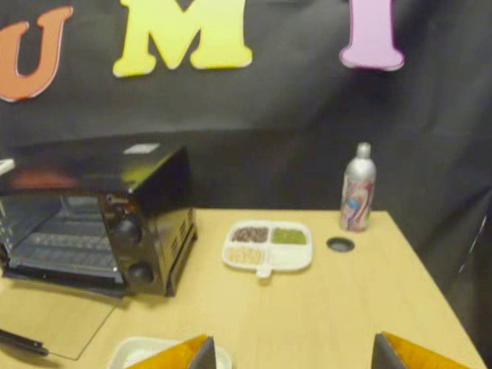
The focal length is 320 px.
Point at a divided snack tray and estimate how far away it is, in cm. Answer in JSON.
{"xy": [266, 244], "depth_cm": 57.5}
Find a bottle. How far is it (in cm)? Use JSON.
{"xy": [358, 178], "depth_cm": 58.6}
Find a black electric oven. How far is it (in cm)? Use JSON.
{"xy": [86, 212], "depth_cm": 56.1}
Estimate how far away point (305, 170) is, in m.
0.79
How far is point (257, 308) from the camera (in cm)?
43.2
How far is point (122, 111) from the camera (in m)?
0.68
